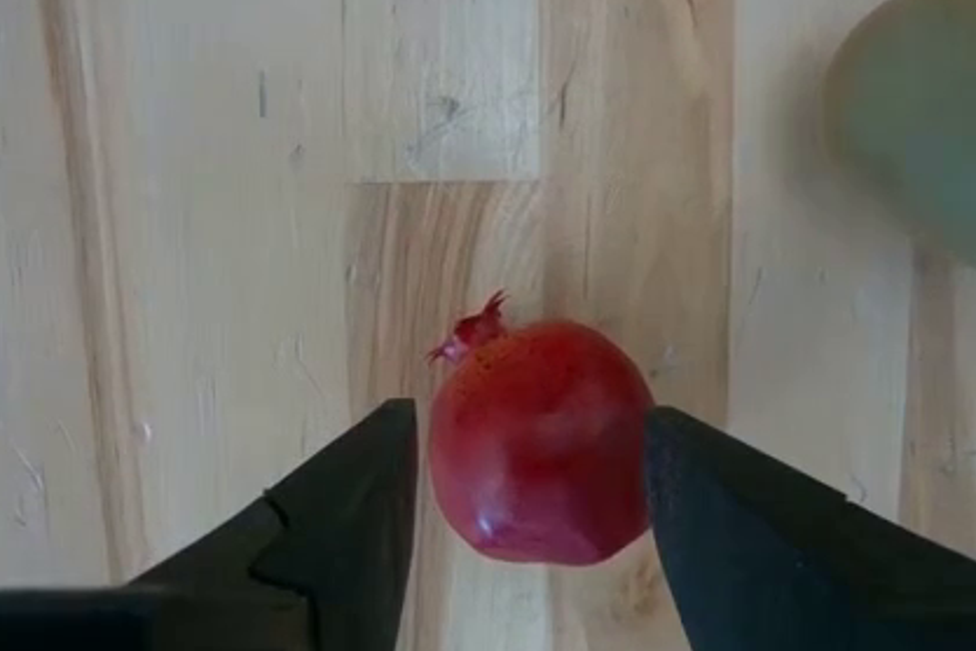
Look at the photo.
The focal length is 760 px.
Sideways and up-down adjustment to point the claw at the small red fruit? Answer in a sentence.
Jog 0.3 cm right and 1.2 cm down.
How far must the end effector move forward until its tips are level with the small red fruit? Tell me briefly.
The small red fruit: 1.8 cm.
